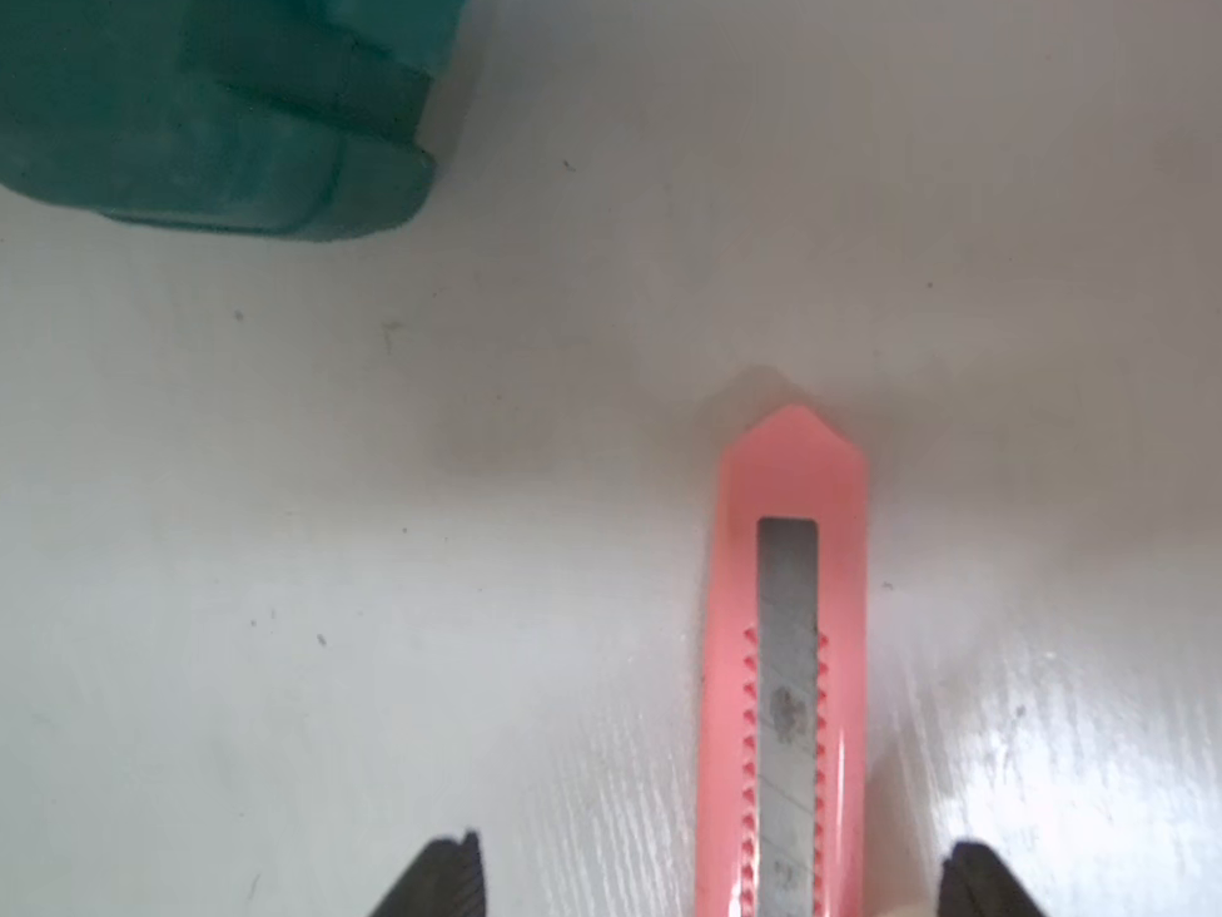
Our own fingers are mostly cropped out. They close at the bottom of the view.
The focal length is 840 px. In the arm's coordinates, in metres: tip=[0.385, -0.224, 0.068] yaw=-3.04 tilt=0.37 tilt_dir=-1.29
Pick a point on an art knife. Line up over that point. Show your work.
Art knife: pixel (793, 705)
Going straight down, the gripper lands at: (728, 698)
Gap right in the picture: about 0.011 m
Gap up in the picture: about -0.001 m
Picture right, in the arm's axes = (cos(yaw), sin(yaw)) = (cos(-3.04), sin(-3.04)) = (-0.995, -0.101)
Picture up, in the arm's axes = (-sin(yaw), cos(yaw)) = (0.101, -0.995)
Move = gap right * picture right + gap up * picture up = 0.011 * (-0.995, -0.101) + (-0.001) * (0.101, -0.995) = (-0.011, 0.000) m
Target = tip + move = (0.385, -0.224) + (-0.011, 0.000) = (0.374, -0.224) m
Distance to move = sqrt((-0.011)^2 + 0.000^2) = 0.011 m
Already lined up (within 0.02 m)? 0.011 < 0.02, so yes
